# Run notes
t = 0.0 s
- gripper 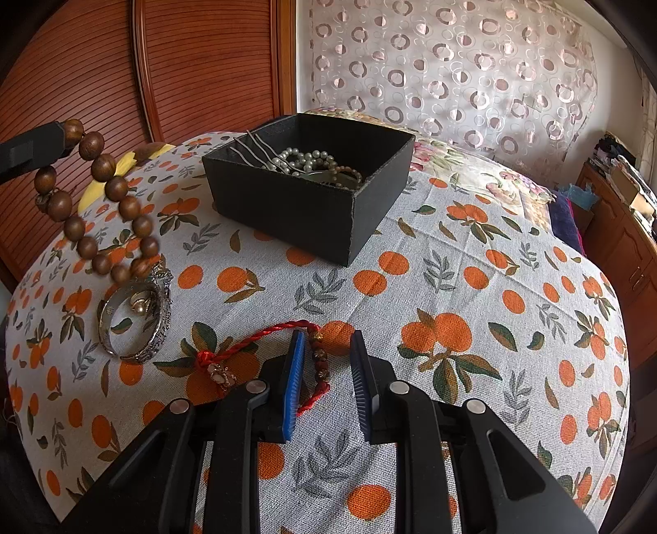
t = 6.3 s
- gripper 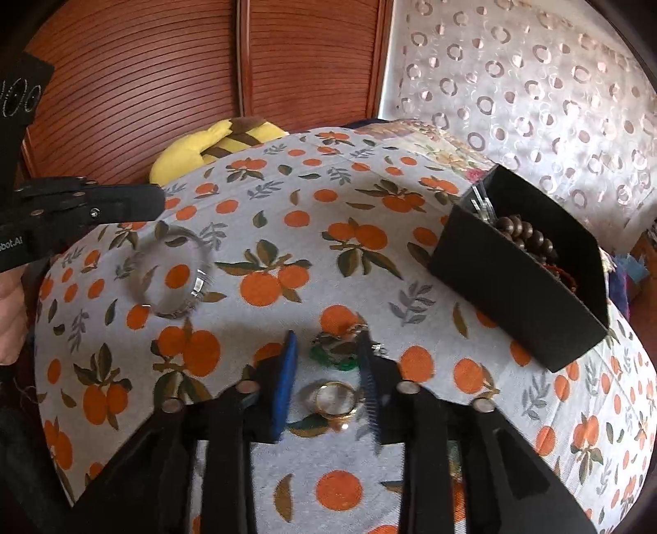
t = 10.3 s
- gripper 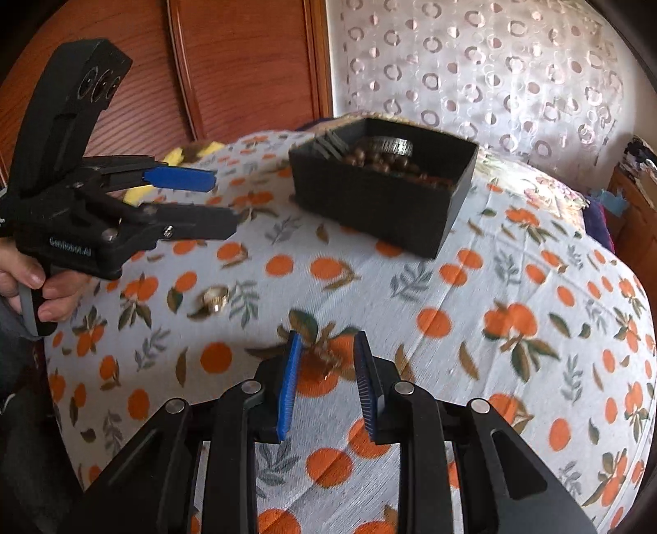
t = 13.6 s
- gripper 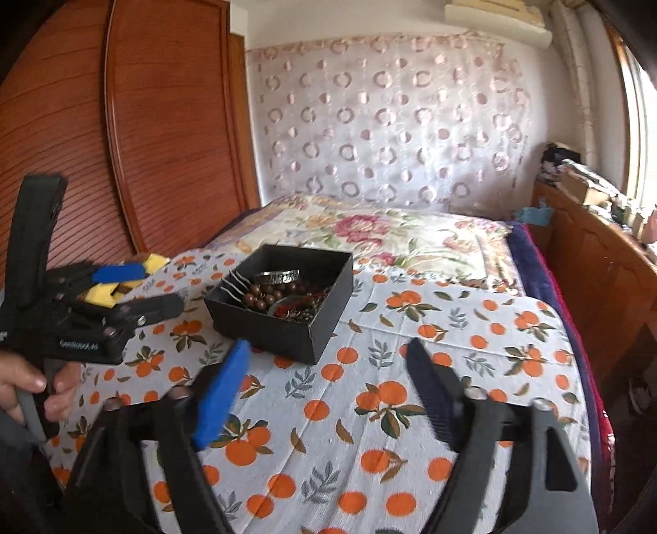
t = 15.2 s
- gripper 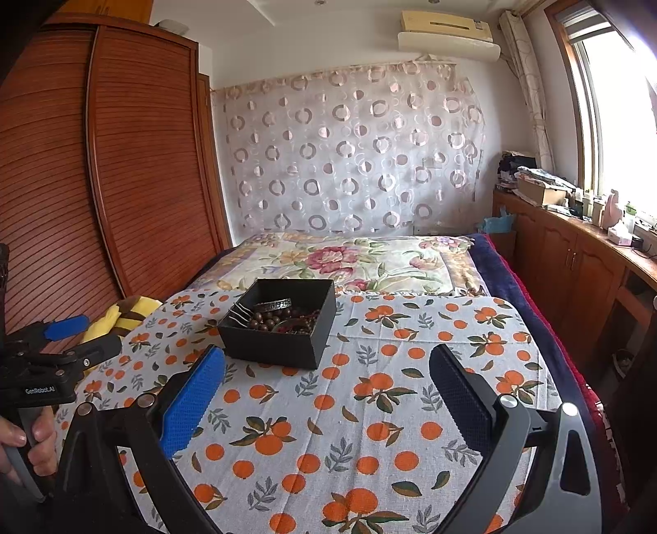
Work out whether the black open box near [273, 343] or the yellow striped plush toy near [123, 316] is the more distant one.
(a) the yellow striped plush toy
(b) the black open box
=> a
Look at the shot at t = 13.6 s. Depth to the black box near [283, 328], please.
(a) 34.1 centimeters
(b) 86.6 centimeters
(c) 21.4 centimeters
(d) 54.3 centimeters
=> c
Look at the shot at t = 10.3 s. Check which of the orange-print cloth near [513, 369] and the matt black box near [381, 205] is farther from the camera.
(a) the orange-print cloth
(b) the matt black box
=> b
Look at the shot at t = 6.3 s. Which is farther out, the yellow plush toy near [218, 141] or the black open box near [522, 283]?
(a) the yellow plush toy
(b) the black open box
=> a
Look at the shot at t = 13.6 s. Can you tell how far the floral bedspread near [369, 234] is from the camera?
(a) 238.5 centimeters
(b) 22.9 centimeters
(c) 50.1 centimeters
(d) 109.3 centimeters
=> d
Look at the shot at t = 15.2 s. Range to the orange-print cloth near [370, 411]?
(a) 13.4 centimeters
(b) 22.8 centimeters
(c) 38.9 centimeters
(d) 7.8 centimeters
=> b
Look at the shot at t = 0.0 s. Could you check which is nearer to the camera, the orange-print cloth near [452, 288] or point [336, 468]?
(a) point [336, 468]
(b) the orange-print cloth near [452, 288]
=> a
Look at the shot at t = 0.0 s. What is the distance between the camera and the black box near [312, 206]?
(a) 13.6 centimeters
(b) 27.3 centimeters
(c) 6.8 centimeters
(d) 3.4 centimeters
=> a
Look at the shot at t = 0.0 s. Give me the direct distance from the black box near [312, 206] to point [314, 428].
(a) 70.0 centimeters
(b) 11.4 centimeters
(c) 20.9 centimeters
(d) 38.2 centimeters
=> b
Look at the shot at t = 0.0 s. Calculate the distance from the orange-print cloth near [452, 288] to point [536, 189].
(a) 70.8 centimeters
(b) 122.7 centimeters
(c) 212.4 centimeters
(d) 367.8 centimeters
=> b
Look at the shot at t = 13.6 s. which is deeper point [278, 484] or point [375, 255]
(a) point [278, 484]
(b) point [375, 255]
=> b
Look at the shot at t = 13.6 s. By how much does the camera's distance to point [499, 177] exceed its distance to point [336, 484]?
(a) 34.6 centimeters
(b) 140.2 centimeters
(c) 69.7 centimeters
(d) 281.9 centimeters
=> b
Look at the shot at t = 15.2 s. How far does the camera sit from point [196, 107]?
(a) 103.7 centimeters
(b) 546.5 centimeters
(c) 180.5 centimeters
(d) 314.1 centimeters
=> a
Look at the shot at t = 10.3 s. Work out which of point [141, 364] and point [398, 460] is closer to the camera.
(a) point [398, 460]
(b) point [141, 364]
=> a
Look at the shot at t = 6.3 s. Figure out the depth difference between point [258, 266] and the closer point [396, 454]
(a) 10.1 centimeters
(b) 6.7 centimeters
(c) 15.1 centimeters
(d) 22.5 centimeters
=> b
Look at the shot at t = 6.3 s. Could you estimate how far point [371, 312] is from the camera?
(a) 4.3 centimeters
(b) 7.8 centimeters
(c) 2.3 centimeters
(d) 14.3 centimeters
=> d
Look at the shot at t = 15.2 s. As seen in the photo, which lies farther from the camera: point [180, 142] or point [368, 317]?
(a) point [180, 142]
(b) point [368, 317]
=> a
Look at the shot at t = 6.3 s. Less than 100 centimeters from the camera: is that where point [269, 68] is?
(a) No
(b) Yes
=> b
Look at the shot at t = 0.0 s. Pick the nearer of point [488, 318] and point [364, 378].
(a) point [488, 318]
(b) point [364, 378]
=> b
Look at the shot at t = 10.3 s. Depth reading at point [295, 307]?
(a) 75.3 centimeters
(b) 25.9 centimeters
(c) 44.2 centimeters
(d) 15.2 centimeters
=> d
